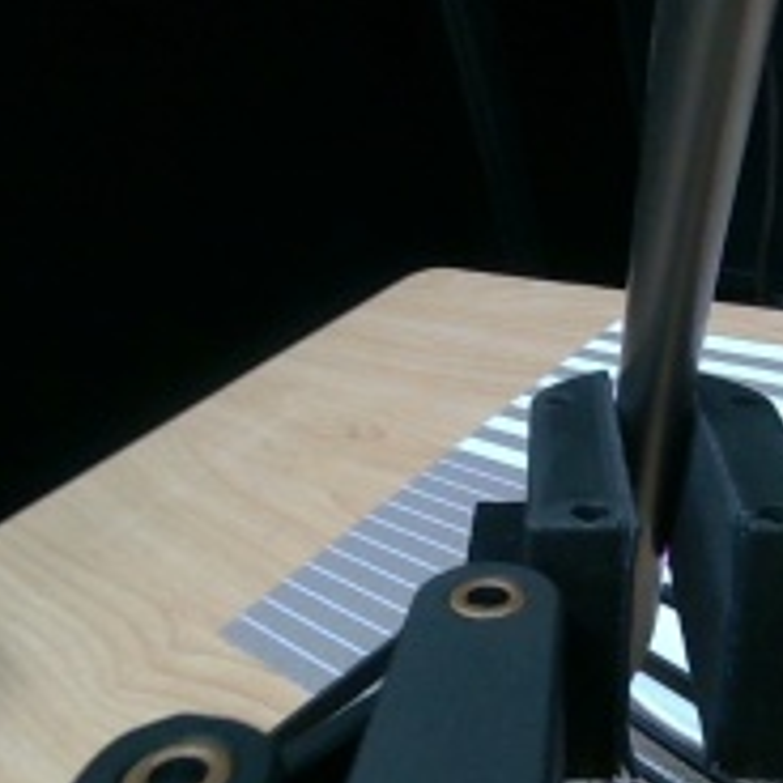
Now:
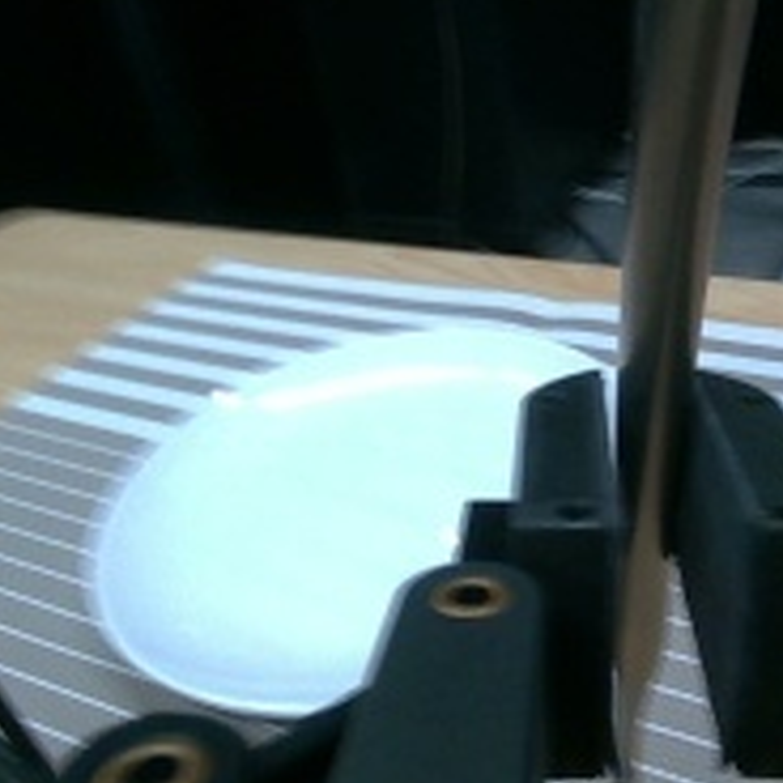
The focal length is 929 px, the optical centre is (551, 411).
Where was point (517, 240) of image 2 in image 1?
out of view
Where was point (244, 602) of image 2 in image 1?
hidden
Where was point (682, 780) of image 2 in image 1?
out of view
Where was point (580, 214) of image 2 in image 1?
out of view
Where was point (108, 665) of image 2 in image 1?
hidden
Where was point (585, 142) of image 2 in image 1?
out of view
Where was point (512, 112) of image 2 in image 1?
out of view
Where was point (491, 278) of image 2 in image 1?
out of view
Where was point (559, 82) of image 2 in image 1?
out of view
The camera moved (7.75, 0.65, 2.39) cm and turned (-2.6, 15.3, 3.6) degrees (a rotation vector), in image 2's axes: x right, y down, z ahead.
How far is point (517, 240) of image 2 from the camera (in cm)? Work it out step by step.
Same point in image 1: out of view, so can't triangulate
Depth ≈ 167.4 cm
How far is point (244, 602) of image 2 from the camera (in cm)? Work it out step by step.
Same point in image 1: hidden, so can't triangulate
Depth ≈ 30.2 cm
